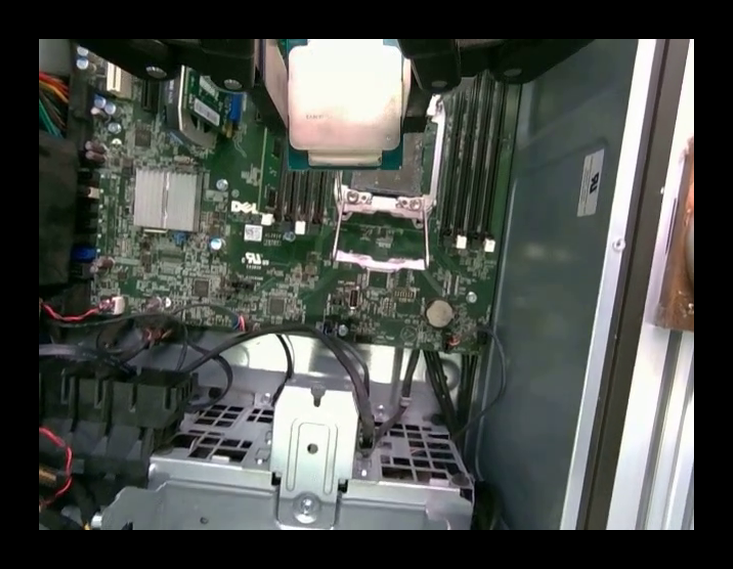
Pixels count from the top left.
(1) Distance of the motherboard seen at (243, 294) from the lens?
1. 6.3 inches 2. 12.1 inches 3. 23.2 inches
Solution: 2.
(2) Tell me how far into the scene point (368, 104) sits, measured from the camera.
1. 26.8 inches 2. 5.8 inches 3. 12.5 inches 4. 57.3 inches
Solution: 2.
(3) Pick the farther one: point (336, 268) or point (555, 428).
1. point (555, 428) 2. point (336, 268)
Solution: 2.
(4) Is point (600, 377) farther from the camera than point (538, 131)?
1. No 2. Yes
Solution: 1.
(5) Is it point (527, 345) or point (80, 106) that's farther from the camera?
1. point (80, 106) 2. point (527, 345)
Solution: 1.
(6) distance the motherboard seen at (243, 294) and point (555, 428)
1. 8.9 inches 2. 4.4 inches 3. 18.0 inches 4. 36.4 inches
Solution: 1.
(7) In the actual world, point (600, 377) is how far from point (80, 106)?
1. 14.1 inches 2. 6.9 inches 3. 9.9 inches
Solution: 1.
